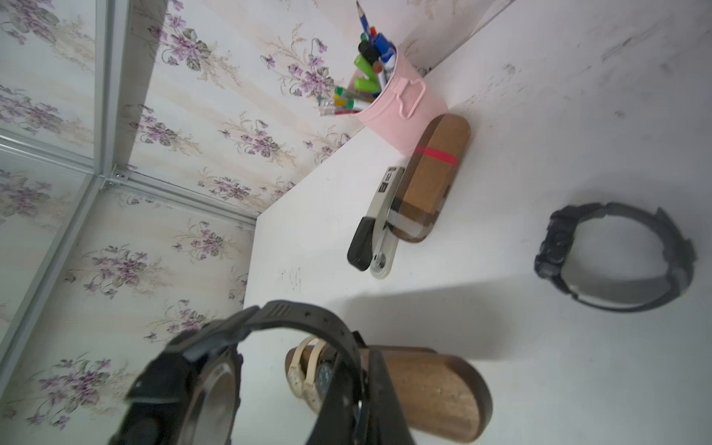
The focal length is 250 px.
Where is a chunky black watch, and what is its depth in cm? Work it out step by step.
Location: (557, 229)
Edges: (608, 310), (622, 204)
Apparent span = √((622 − 608)² + (310 − 204)²) = 107 px
Actual span ≈ 7.6 cm
Depth = focal length × actual span / apparent span = 250 × 7.6 / 107 = 17.8 cm
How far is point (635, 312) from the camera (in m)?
0.18
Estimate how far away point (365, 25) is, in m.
0.29
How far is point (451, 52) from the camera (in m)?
0.42
